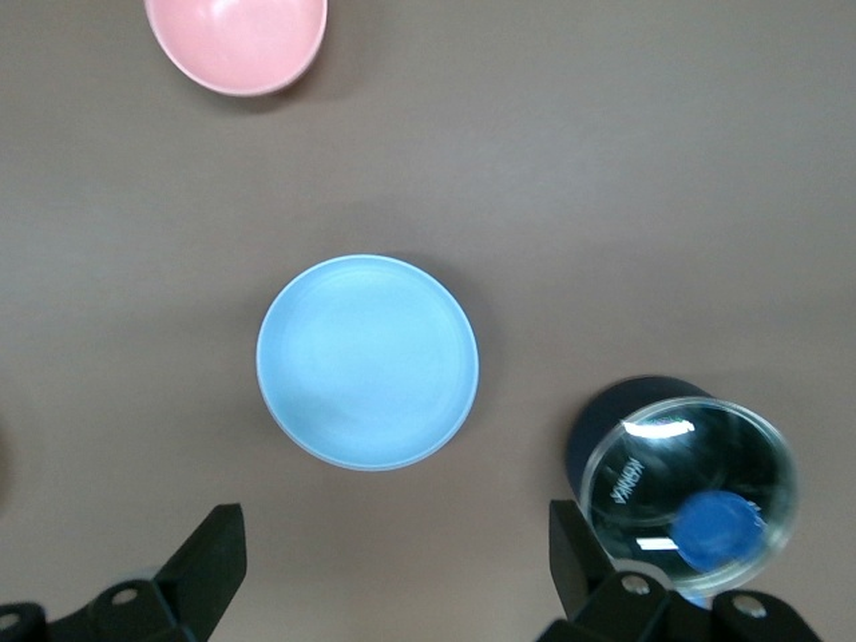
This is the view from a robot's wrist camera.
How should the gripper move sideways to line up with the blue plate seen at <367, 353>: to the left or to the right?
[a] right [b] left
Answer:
b
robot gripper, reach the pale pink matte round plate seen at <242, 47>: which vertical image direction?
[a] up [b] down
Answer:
a
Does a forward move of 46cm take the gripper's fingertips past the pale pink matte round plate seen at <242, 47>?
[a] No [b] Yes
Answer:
b
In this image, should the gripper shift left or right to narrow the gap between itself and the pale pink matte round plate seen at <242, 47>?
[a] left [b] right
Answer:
a
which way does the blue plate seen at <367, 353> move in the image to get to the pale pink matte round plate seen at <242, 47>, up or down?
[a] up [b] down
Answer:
a
